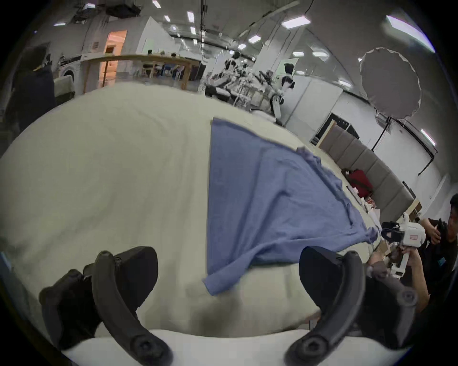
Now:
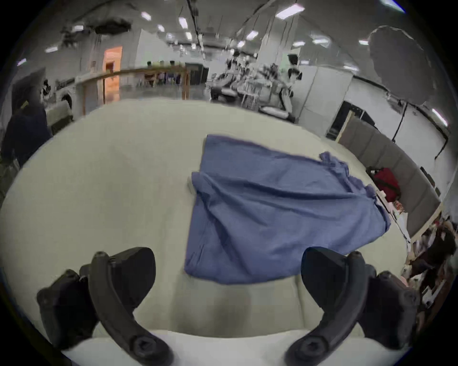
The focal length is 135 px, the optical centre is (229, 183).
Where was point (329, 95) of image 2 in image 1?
[317, 106]
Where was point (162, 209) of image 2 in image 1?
[187, 144]
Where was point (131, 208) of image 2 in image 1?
[166, 141]
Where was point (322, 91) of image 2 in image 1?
[311, 101]
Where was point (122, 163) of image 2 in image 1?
[152, 121]
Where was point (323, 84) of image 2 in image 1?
[313, 95]
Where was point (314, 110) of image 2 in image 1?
[301, 118]
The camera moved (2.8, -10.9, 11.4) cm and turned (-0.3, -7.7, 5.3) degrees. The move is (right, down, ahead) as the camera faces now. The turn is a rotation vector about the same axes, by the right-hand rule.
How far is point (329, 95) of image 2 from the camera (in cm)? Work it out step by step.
Match in image 1: (317, 106)
Lens distortion: too large to triangulate
Depth by eye ≈ 192.0 cm
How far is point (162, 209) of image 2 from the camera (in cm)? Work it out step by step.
Match in image 1: (187, 144)
Lens distortion: too large to triangulate
Depth by eye ≈ 15.8 cm
